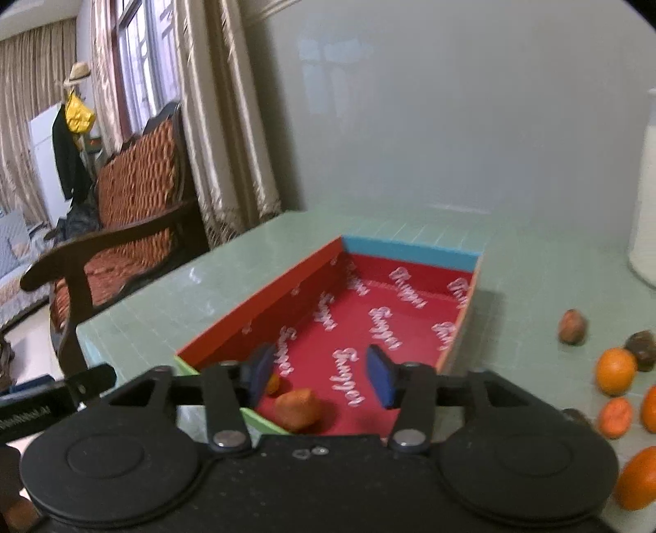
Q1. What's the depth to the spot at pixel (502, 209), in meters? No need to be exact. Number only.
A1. 0.45

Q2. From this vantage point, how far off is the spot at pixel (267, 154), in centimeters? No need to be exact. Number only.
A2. 68

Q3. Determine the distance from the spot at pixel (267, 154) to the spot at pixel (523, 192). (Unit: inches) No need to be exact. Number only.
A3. 22

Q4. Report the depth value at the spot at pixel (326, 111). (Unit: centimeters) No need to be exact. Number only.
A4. 59

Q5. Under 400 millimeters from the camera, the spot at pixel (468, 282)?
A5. yes

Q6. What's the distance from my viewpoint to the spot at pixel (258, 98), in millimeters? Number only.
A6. 680

